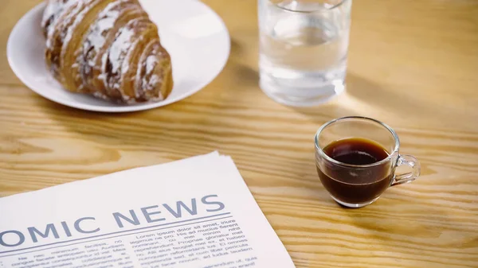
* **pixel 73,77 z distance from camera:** 80.5 centimeters
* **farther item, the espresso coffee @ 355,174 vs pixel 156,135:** pixel 156,135
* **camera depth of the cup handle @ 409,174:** 71.0 centimeters
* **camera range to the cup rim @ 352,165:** 68.5 centimeters
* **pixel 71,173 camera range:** 75.3 centimeters
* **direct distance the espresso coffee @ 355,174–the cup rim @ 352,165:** 0.8 centimeters
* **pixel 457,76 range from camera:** 85.2 centimeters
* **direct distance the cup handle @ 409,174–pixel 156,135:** 21.8 centimeters
